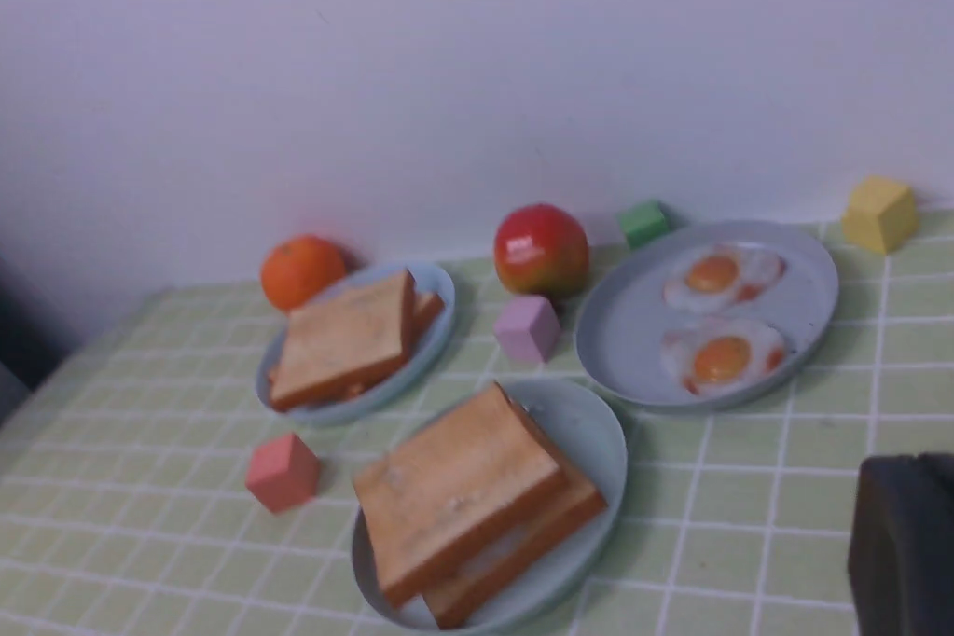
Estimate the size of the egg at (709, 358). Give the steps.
Physical size: about 7.8 cm
Opposite edges: (668, 373), (779, 334)
Apparent size = sqrt((779 - 668)^2 + (373 - 334)^2) = 118 px
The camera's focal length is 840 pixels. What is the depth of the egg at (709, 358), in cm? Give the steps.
Distance = focal length * physical size / apparent size = 840 * 7.8 / 118 = 55.5 cm
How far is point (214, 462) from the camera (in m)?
0.709
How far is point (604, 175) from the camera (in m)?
0.689
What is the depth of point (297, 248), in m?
0.815
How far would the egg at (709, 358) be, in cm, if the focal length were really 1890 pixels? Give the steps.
Distance = focal length * physical size / apparent size = 1890 * 7.8 / 118 = 124.9 cm
